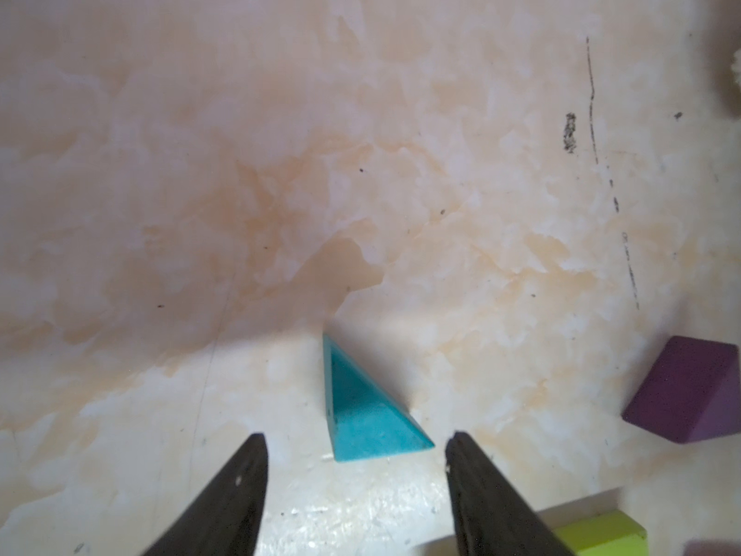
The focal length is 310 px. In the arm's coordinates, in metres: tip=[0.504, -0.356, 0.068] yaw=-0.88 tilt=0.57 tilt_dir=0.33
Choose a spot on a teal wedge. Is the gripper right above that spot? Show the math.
Teal wedge: at (369, 413)
Going straight down, the gripper lands at: (344, 424)
Offset right in the picture ~ 0.009 m
Offset up in the picture ~ 0.003 m
Picture right, in the arm's axes = (cos(yaw), sin(yaw)) = (cos(-0.88), sin(-0.88)) = (0.637, -0.771)
Picture up, in the arm's axes = (-sin(yaw), cos(yaw)) = (0.771, 0.637)
Move = offset right * picture right + offset up * picture up = 0.009 * (0.637, -0.771) + 0.003 * (0.771, 0.637) = (0.008, -0.005) m
Target = tip + move = (0.504, -0.356) + (0.008, -0.005) = (0.512, -0.361) m
Distance to move = sqrt(0.008**2 + (-0.005)**2) = 0.009 m
Lined up (within 0.02 m)? 0.009 < 0.02, so yes
